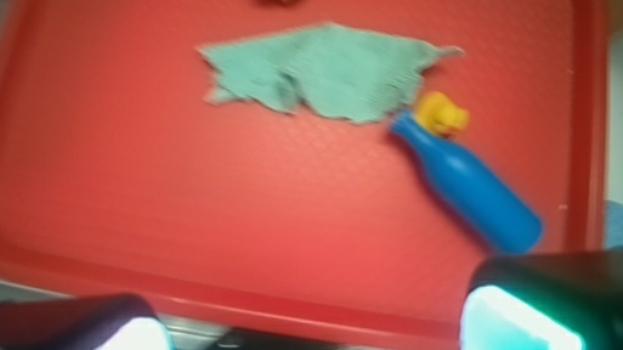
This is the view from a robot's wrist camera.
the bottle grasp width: 32 millimetres
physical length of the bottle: 115 millimetres
